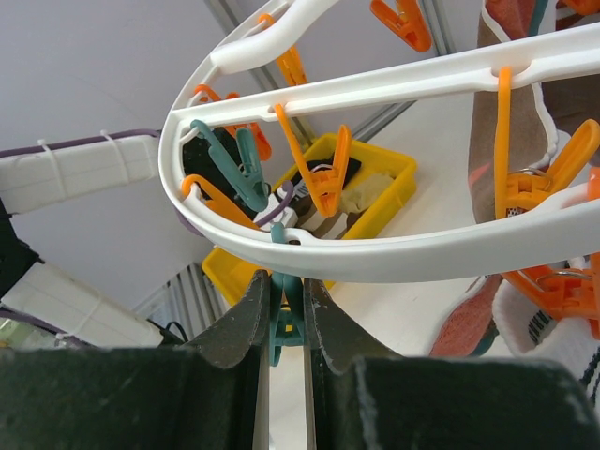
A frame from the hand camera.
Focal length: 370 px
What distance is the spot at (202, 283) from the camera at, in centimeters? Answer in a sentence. In this image, the depth of the spot at (202, 283) is roughly 78.5 centimeters.
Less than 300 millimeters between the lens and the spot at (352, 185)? No.
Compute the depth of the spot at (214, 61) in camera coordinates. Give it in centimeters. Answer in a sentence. In camera coordinates, the spot at (214, 61) has a depth of 26.4 centimeters.
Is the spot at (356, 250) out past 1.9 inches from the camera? Yes.
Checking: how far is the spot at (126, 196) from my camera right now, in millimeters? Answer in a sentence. The estimated depth of the spot at (126, 196) from the camera is 708 millimeters.
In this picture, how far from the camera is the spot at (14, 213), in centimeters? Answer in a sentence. In this image, the depth of the spot at (14, 213) is roughly 35.9 centimeters.
